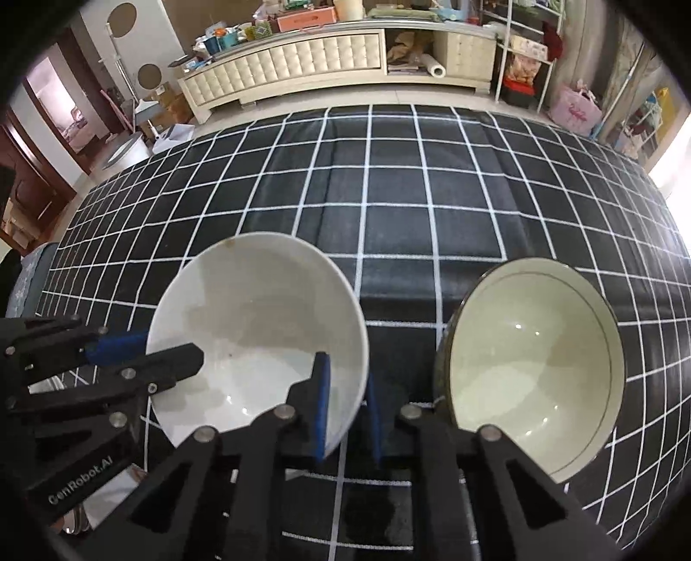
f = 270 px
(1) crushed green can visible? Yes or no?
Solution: No.
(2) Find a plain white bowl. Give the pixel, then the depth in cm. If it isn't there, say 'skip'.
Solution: (259, 310), 14.1 centimetres
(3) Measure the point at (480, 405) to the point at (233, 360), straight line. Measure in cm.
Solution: The real-world distance between the point at (480, 405) and the point at (233, 360) is approximately 13.9 centimetres.
